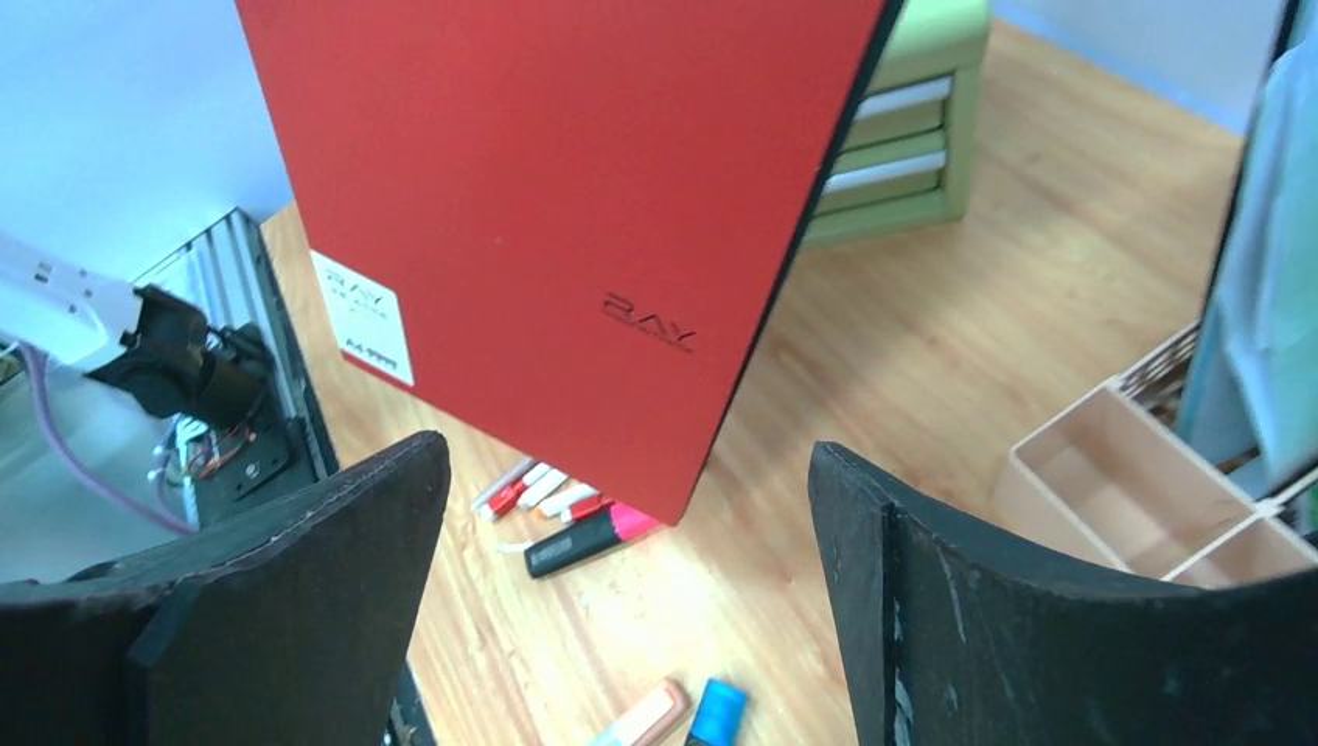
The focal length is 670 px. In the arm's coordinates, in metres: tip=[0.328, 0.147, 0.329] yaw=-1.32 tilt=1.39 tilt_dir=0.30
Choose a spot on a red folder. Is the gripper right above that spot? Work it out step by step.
Red folder: pixel (555, 156)
Going straight down, the gripper lands at: (786, 632)
Gap right in the picture: about -0.034 m
Gap up in the picture: about 0.120 m
Picture right, in the arm's axes = (cos(yaw), sin(yaw)) = (cos(-1.32), sin(-1.32)) = (0.248, -0.969)
Picture up, in the arm's axes = (-sin(yaw), cos(yaw)) = (0.969, 0.248)
Move = gap right * picture right + gap up * picture up = -0.034 * (0.248, -0.969) + 0.120 * (0.969, 0.248) = (0.108, 0.063) m
Target = tip + move = (0.328, 0.147) + (0.108, 0.063) = (0.436, 0.210) m
Length of the move = sqrt(0.108^2 + 0.063^2) = 0.125 m
Lined up (within 0.02 m)? 0.125 >= 0.02, so no
